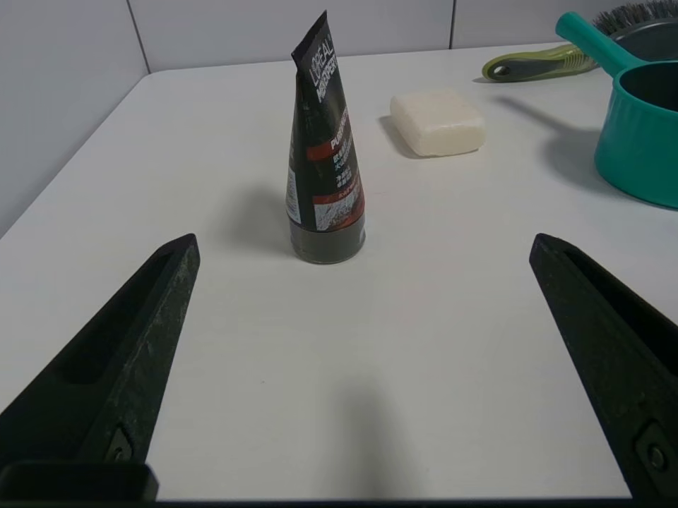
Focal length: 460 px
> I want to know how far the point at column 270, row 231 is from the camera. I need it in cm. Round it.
I'd say 35 cm.
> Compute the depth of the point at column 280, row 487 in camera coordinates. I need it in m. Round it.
Close to 0.21 m.
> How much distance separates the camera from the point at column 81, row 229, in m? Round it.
0.36 m or so.
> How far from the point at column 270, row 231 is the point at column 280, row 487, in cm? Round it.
About 19 cm apart.
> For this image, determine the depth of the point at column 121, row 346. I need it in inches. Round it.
Roughly 3 in from the viewpoint.
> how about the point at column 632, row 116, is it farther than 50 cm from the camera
No.
